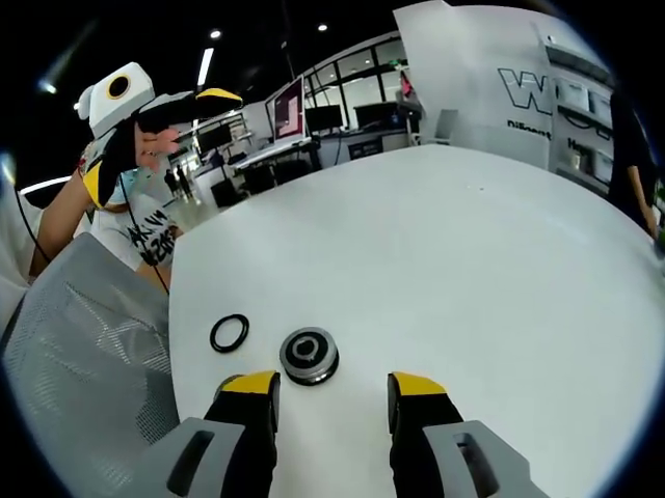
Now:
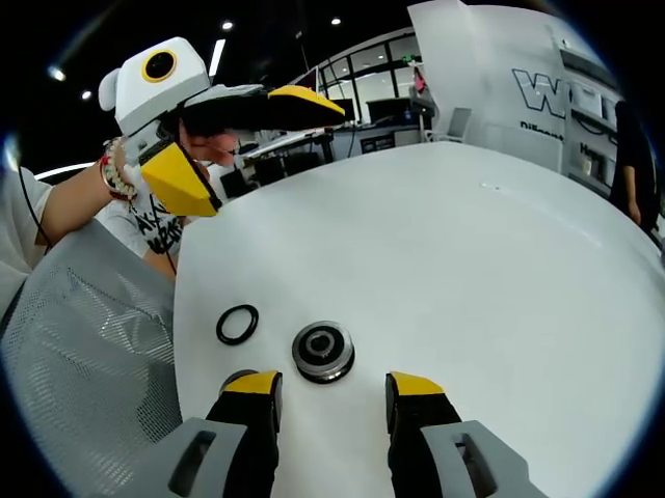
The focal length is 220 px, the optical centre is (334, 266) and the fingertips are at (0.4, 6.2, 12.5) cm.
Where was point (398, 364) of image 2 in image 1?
[392, 364]
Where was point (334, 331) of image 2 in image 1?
[318, 336]
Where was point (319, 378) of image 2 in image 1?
[306, 380]
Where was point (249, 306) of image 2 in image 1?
[240, 315]
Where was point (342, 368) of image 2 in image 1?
[327, 371]
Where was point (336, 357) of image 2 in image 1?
[320, 360]
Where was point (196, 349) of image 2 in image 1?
[192, 357]
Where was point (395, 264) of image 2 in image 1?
[380, 269]
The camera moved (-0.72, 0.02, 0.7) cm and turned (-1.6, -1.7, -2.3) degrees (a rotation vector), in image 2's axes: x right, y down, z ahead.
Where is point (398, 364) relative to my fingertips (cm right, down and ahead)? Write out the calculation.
Match in image 1: (392, 364)
Lens distortion: too large to triangulate
Depth ≈ 13.7 cm
Right of the camera ≈ 4.4 cm
Down from the camera ≈ 6.8 cm
From the fingertips = (right, down, depth) - fingertips = (4.4, 6.8, 13.7) - (0.4, 6.2, 12.5) = (4.0, 0.6, 1.2) cm
Between the fingers? maybe
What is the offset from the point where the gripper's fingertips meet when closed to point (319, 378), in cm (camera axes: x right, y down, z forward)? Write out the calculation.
Match in image 1: (306, 380)
Lens distortion: small
With the camera's turn undone = (306, 380) rotated by (1.6, 1.7, 2.3) degrees = (309, 371)
Disparity in x = 309 - 319 = -10 px
Pixels from centre = 309 - 334 = -25 px
Depth = (focal length · move right - pixels from centre · move ahead) / disparity = (220 · (-0.72) - (-25) · 0.7) / (-10) = (-158.4 - (-17.5)) / (-10) = -140.9 / (-10) = 14.1 cm
Right of the camera ≈ -1.0 cm
Down from the camera ≈ 8.0 cm
From the fingertips = (right, down, depth) - fingertips = (-1.0, 8.0, 14.1) - (0.4, 6.2, 12.5) = (-1.4, 1.8, 1.6) cm
Between the fingers? maybe
